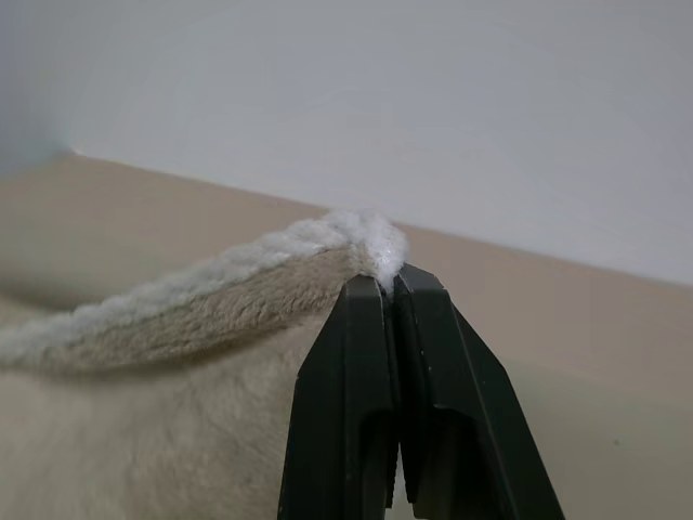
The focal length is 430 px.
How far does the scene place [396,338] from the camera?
77 millimetres

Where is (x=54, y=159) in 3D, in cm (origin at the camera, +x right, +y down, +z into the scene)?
(-58.9, -20.4, 86.7)

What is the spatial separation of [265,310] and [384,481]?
0.176ft

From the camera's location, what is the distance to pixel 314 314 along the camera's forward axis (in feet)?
0.347

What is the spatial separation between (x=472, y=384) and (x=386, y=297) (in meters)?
0.029

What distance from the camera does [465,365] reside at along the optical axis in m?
0.066

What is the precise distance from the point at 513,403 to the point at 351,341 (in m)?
0.026

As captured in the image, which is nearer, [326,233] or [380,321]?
[380,321]

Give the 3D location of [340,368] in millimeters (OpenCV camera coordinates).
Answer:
(0, 17, 66)

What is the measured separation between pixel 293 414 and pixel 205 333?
5.5 cm

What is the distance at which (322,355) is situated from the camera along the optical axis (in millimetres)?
68

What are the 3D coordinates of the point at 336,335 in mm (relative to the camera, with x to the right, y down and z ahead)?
(-1, 13, 72)

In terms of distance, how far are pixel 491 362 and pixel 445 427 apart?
0.014 metres

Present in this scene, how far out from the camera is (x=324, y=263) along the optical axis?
0.102 metres

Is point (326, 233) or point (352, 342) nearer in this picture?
point (352, 342)

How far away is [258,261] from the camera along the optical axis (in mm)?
105

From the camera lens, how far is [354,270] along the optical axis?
3.85 inches

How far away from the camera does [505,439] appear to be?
0.193 feet

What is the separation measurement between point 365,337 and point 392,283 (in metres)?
0.022

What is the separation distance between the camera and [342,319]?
0.074m
